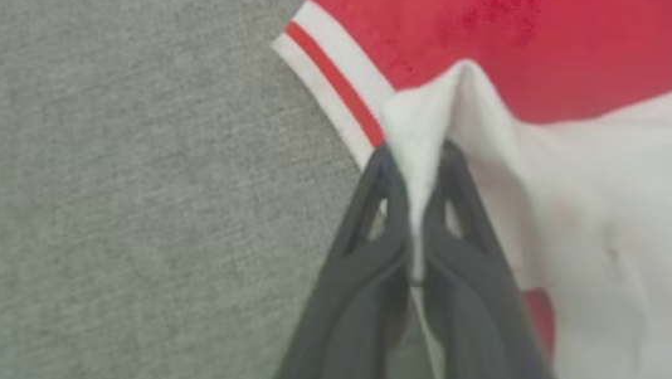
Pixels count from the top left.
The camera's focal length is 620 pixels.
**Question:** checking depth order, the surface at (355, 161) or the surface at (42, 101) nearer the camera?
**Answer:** surface at (355, 161)

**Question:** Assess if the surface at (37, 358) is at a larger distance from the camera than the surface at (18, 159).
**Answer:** No.

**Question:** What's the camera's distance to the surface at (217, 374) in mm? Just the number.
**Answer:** 121

